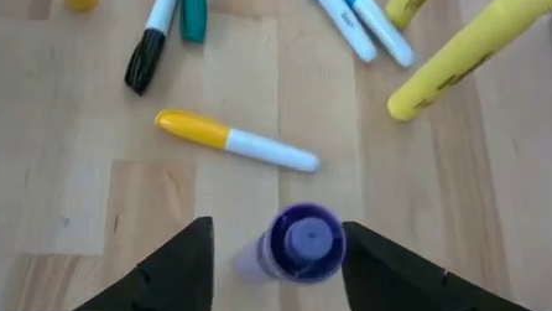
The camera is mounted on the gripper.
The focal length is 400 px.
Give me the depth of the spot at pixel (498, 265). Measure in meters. Roughly 0.222 meters from the viewpoint.
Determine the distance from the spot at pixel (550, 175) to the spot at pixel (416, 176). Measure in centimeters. Estimated: 8.3 centimeters.
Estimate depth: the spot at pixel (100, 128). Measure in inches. 8.1 inches, roughly.
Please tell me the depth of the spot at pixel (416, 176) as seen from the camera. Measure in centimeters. Somewhere near 22.9 centimeters.
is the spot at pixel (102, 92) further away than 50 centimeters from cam No
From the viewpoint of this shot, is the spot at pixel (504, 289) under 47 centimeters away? Yes
